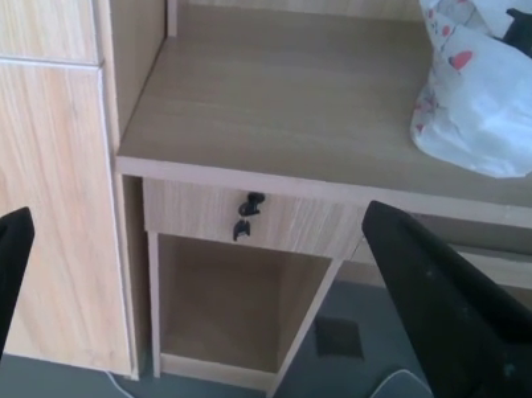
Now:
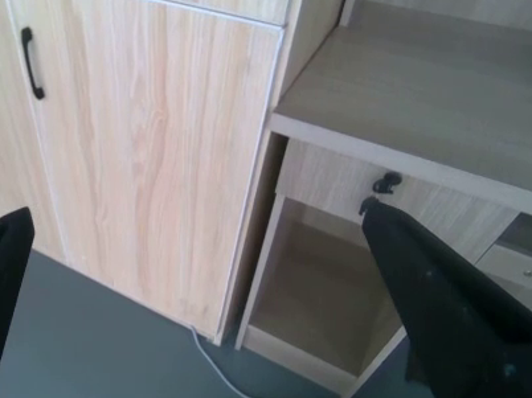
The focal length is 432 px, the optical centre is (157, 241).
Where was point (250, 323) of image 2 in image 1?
[162, 351]
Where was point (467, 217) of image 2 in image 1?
[333, 220]
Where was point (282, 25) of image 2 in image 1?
[98, 64]
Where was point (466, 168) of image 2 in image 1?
[320, 177]
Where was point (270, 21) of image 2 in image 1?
[83, 62]
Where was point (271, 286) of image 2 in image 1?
[174, 304]
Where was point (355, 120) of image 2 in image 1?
[204, 146]
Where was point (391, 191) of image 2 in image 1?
[257, 210]
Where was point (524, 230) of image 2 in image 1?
hidden
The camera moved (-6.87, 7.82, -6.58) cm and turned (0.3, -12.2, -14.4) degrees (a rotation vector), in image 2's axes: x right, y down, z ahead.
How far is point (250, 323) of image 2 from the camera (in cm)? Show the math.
Same point in image 1: (162, 351)
Lens distortion: small
Corrected for the turn = (162, 351) rotated by (-0.3, 12.2, 14.4) degrees = (226, 365)
Parallax in y = 365 - 323 = 42 px
Pixels from centre = 365 - 241 = 124 px
Depth = (focal length × move down - pixels from centre × move ahead) / parallax = (432 × 7.82 - 124 × (-6.58)) / 42 = (3378.24 - (-815.92)) / 42 = 4194.16 / 42 = 99.9 cm
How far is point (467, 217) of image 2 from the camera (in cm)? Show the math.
Same point in image 1: (333, 220)
Lens distortion: small
Corrected for the turn = (333, 220) rotated by (-0.3, 12.2, 14.4) degrees = (451, 282)
Parallax in y = 282 - 217 = 65 px
Pixels from centre = 282 - 241 = 41 px
Depth = (focal length × move down - pixels from centre × move ahead) / parallax = (432 × 7.82 - 41 × (-6.58)) / 65 = (3378.24 - (-269.78)) / 65 = 3648.02 / 65 = 56.1 cm
